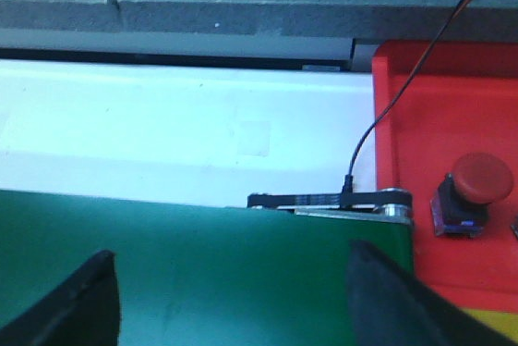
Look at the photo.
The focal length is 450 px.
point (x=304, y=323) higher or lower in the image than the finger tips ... Lower.
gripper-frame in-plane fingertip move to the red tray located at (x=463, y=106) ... Right 0.216 metres, then down 0.037 metres.
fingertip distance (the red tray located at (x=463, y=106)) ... 0.391 metres.
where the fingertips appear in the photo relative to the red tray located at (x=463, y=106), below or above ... Below.
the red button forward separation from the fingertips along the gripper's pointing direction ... 0.189 metres.
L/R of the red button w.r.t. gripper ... Right.
